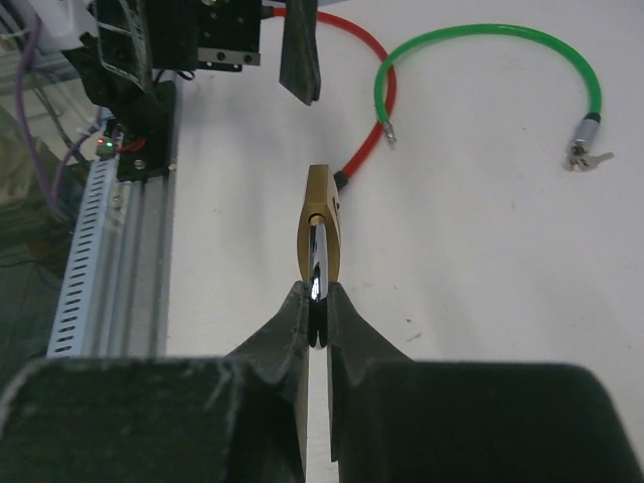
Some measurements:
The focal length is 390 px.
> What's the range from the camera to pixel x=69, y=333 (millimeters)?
402 millimeters
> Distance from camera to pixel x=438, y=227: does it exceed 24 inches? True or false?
False
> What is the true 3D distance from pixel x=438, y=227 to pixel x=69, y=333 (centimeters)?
39.8 centimeters
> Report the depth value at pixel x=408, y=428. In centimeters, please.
3.1 centimeters
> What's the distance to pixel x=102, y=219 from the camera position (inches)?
19.0 inches
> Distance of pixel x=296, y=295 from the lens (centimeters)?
12.6 centimeters
